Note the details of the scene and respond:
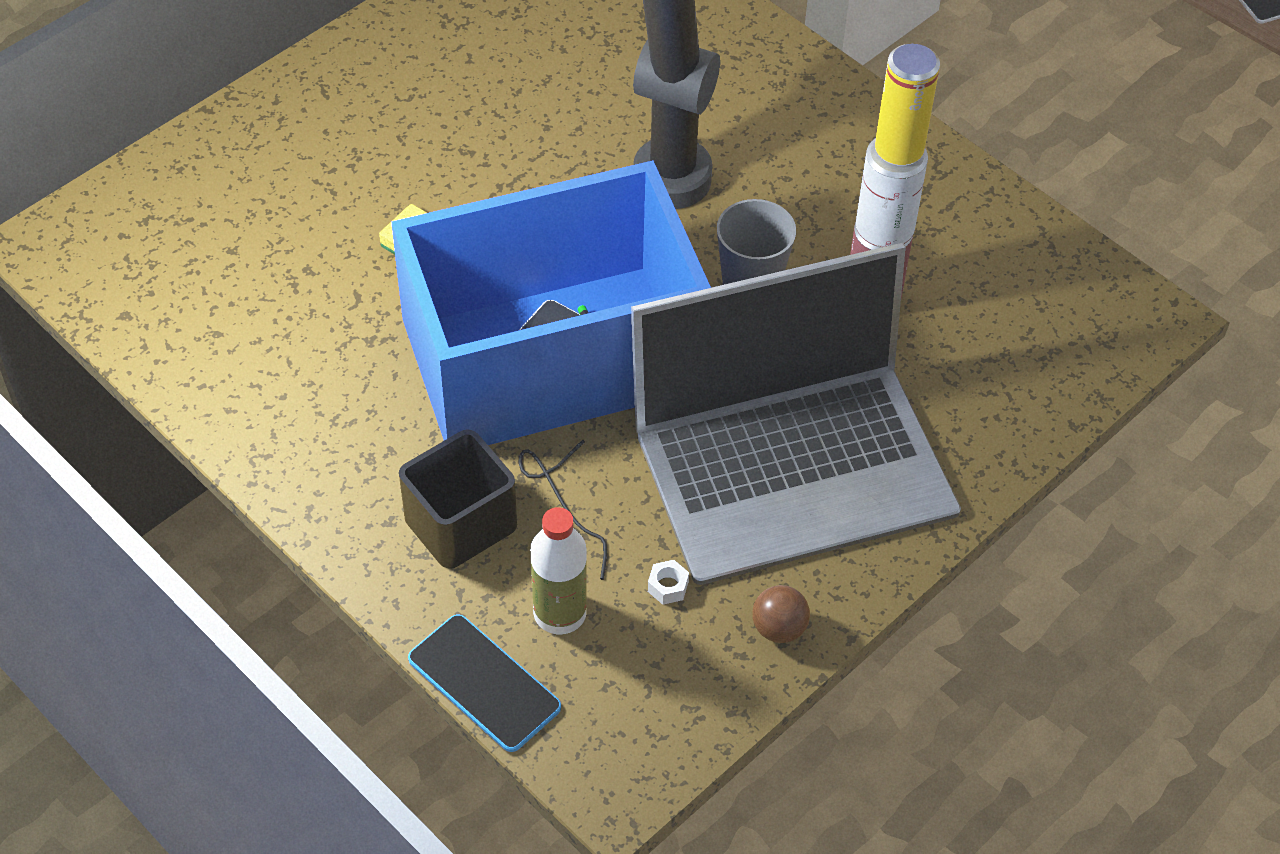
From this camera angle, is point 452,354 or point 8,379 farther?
point 8,379

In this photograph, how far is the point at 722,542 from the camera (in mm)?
2252

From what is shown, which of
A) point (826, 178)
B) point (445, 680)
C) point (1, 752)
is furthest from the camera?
point (1, 752)

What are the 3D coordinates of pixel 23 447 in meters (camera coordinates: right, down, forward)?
(-0.592, 0.020, 2.034)

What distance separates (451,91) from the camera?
2651 millimetres

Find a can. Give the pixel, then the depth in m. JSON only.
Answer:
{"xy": [906, 104], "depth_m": 2.181}

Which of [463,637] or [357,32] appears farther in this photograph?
[357,32]

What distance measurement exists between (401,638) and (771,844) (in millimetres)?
860

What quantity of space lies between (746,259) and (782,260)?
0.046 m

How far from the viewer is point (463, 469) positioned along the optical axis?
2.286 metres

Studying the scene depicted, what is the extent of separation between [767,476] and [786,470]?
0.074ft

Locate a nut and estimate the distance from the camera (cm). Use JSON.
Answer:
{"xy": [670, 572], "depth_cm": 223.1}

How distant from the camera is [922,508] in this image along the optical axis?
228.2 centimetres

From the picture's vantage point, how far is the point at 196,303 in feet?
8.021

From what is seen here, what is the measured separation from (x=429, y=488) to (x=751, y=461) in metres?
0.351

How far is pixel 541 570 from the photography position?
6.906 feet

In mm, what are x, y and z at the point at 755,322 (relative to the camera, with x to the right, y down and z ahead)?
(124, -112, 2267)

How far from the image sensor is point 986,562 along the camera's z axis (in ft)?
10.251

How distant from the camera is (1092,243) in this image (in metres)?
2.523
